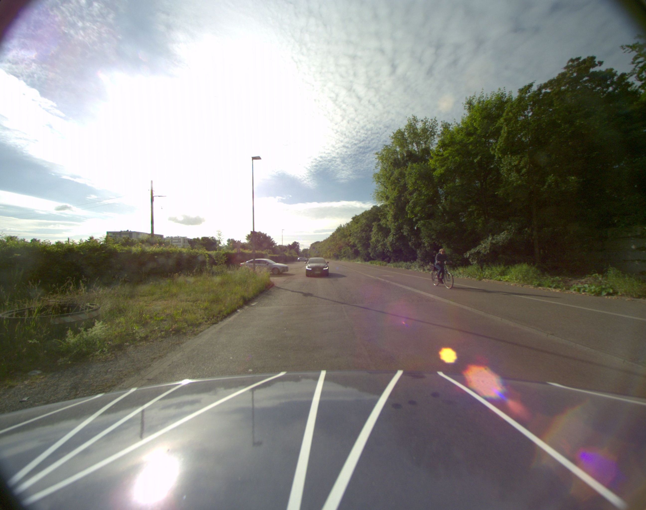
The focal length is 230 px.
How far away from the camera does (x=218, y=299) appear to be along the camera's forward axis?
26.4 ft

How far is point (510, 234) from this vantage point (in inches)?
515

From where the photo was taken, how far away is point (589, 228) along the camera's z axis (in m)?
11.6

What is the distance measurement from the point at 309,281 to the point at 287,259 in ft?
173

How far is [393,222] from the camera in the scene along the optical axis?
24014 mm

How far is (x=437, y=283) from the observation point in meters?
9.09

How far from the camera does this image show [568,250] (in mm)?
12186

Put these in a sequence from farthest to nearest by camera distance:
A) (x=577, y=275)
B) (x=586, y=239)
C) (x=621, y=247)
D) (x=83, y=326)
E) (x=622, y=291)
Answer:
(x=586, y=239), (x=621, y=247), (x=577, y=275), (x=622, y=291), (x=83, y=326)

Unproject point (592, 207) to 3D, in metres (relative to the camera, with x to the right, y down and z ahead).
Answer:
(14.75, -2.74, 12.49)

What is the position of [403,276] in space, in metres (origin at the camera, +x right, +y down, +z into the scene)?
(4.14, 1.00, 11.86)

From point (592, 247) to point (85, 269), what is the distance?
987 inches

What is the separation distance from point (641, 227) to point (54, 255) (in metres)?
24.7

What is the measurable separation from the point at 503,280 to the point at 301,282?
10635 mm

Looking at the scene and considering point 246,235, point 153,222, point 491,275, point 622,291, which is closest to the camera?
point 622,291

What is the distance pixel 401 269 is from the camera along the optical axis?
17444 millimetres

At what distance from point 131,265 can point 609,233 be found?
24864 millimetres

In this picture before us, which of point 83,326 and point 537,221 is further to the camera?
point 537,221

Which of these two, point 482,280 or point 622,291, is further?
point 482,280

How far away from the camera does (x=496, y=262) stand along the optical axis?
38.4ft

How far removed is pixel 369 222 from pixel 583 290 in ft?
120

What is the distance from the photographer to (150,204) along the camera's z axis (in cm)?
1922

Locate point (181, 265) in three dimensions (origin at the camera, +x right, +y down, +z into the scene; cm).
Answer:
(-999, 54, 1584)

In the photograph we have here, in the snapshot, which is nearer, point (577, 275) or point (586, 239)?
point (577, 275)
